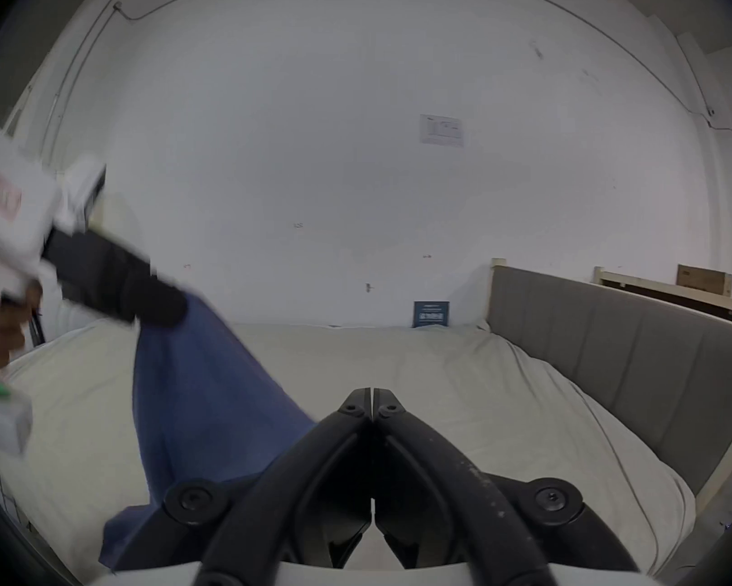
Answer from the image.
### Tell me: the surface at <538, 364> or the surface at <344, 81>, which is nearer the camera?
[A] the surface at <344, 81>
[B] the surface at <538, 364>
[B]

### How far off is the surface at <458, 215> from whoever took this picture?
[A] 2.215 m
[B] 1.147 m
[B]

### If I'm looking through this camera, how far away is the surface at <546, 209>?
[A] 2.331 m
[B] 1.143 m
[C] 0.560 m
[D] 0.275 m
[B]

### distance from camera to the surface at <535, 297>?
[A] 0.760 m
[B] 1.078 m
[A]

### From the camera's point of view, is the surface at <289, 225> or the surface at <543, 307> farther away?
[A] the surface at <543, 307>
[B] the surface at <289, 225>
[B]

